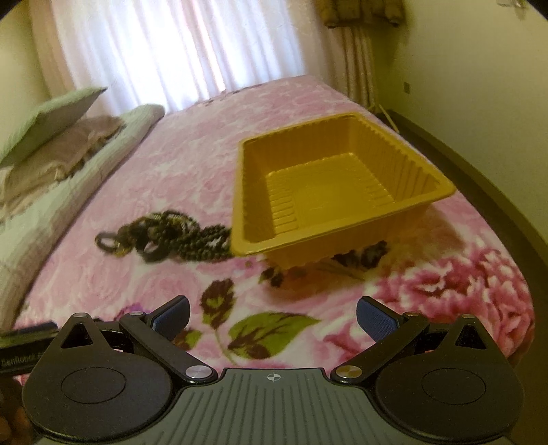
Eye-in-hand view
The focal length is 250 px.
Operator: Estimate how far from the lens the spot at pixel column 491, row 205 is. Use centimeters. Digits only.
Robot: 96.3
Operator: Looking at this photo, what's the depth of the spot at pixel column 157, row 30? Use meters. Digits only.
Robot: 1.279
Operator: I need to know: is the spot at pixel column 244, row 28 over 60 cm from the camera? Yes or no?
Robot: Yes.
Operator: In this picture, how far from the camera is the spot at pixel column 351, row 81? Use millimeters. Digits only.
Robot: 1646
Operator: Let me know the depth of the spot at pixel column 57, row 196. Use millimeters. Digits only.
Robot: 496
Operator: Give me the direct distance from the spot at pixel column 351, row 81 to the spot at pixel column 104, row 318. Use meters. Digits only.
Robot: 2.064
